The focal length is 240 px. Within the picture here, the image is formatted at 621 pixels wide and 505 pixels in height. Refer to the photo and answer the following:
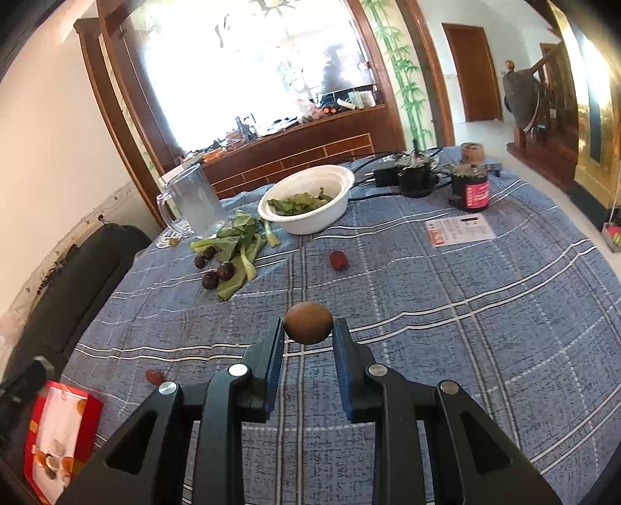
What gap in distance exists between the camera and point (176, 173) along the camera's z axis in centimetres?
102.5

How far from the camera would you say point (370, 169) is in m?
0.436

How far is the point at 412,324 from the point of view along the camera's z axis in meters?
0.183

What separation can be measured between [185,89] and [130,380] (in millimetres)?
1410

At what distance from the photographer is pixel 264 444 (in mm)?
142

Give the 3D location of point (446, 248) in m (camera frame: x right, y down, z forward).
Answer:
(0.154, -0.015, 0.233)

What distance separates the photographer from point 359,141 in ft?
2.917

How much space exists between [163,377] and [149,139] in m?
1.344

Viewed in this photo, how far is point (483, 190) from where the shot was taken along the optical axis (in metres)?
0.241

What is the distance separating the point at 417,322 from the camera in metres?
0.183

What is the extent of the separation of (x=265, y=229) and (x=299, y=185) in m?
0.094

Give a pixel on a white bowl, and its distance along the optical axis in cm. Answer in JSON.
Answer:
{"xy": [310, 225], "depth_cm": 31.5}

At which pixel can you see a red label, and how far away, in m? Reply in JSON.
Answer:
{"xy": [471, 186], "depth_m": 0.243}

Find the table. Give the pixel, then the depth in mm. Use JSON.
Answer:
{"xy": [484, 330], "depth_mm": 150}

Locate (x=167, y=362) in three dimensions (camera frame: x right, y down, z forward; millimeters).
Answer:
(-168, 120, 234)

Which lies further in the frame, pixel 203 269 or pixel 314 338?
pixel 203 269

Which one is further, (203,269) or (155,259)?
(155,259)

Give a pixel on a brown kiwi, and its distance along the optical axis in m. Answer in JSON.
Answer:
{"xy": [308, 322], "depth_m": 0.117}

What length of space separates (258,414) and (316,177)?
37.0 cm

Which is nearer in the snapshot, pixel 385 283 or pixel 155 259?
pixel 385 283

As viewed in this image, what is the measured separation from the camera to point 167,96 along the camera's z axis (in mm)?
970

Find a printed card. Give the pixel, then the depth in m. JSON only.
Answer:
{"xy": [458, 230], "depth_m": 0.245}

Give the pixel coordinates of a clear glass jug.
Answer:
[195,202]
